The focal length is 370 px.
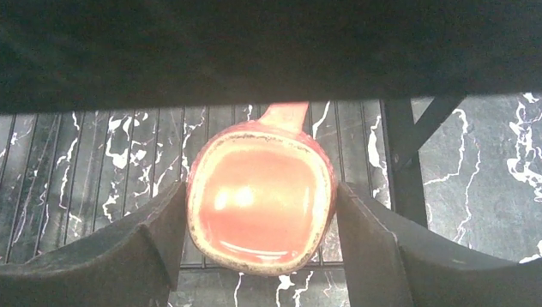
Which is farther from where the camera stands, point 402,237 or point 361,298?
point 361,298

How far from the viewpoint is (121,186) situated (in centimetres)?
26.7

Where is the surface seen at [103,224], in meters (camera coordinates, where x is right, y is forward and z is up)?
(-0.117, 0.259, -0.049)

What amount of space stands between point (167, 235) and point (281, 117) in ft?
0.178

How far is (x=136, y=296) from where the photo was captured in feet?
0.290

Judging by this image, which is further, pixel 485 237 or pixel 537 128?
pixel 537 128

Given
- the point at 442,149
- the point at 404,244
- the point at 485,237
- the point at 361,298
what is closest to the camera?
the point at 404,244

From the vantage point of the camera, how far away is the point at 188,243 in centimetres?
25.3

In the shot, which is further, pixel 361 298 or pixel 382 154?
pixel 382 154

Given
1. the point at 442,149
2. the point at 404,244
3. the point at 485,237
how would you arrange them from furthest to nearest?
the point at 442,149 → the point at 485,237 → the point at 404,244

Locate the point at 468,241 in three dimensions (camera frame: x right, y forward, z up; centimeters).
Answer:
(13.1, 24.6, -5.8)

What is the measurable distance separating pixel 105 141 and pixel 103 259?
22.8cm

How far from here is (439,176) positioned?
0.261 meters

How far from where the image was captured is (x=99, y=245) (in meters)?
0.084

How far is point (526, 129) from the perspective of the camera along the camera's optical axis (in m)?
0.269

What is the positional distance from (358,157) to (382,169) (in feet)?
0.061

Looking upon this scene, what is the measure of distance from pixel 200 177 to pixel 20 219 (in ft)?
0.714

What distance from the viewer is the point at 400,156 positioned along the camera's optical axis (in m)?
0.204

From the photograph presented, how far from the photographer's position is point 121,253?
80 millimetres

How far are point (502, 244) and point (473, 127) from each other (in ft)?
0.275

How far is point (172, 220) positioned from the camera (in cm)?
12.1

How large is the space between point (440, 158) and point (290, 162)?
187 mm

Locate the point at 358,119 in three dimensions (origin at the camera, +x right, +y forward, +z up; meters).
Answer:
(0.065, 0.277, 0.025)
